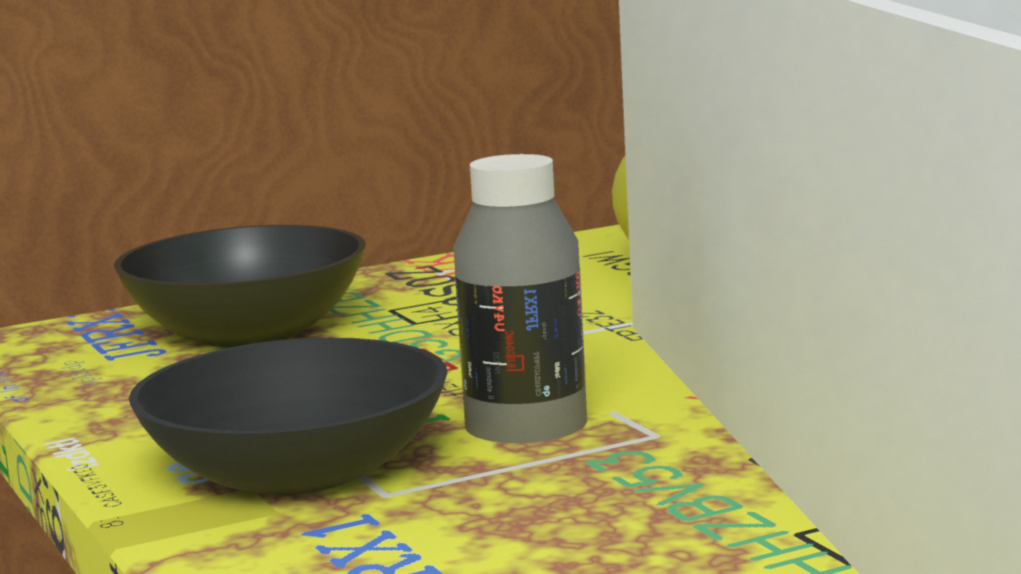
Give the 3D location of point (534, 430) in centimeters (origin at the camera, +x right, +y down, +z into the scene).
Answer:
(0.9, 5.2, 72.1)

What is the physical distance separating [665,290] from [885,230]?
0.855 feet

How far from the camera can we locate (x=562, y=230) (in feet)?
2.35

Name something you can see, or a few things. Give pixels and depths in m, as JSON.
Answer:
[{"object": "bottle", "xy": [519, 306], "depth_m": 0.708}]

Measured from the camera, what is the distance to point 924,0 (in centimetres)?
84.0

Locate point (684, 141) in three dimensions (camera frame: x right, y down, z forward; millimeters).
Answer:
(65, -55, 742)

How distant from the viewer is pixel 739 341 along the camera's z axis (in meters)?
0.69

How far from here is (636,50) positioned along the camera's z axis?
2.634 ft

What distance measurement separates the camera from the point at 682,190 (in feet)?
2.47

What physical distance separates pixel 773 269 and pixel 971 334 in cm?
16.3

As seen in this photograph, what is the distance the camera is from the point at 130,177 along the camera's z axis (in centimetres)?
117.1

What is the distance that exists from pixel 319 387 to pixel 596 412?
0.345ft

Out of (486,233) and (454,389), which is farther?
(454,389)

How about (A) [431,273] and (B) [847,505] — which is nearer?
(B) [847,505]

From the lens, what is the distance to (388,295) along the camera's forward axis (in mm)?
941

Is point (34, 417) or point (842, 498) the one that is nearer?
point (842, 498)

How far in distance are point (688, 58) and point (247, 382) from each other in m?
0.20

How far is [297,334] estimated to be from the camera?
88.3 cm
